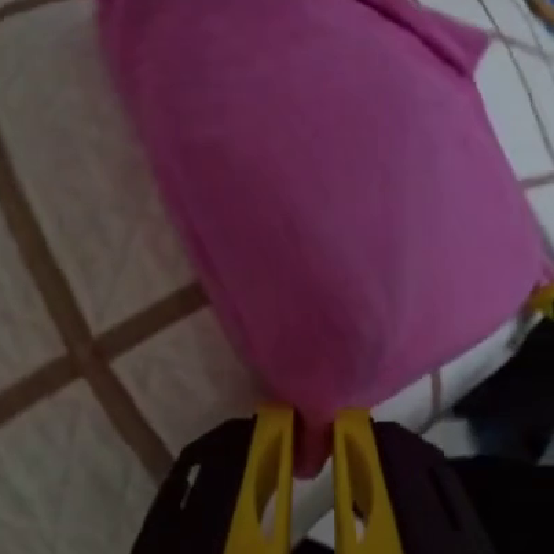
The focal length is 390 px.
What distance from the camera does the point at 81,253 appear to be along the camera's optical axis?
172 mm

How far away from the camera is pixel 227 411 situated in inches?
7.24

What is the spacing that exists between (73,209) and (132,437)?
0.11 meters

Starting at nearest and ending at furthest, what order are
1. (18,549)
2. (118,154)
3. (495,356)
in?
1. (18,549)
2. (118,154)
3. (495,356)

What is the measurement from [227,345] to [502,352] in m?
0.31

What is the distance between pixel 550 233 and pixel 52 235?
1.685 ft

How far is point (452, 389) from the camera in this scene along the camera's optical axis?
0.29m

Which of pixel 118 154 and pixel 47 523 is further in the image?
pixel 118 154

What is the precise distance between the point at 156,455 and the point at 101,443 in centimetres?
2.7

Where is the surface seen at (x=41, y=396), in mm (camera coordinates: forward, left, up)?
(146, 104, -45)

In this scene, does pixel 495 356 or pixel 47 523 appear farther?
pixel 495 356

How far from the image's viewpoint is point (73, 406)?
0.15 m

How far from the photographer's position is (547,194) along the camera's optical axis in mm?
437

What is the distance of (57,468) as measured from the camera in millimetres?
139

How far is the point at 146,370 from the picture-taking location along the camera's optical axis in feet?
0.56

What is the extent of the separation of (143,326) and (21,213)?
82 millimetres

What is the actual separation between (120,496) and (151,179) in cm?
15.5

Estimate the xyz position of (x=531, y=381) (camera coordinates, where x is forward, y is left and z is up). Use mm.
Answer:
(786, -615, -209)

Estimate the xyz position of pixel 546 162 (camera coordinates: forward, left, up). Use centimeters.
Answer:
(45.3, -35.1, 18.3)

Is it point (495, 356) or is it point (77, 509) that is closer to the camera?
point (77, 509)

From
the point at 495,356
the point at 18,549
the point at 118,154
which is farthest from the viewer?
the point at 495,356

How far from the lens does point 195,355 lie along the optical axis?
7.23 inches

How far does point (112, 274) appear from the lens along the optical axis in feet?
0.58
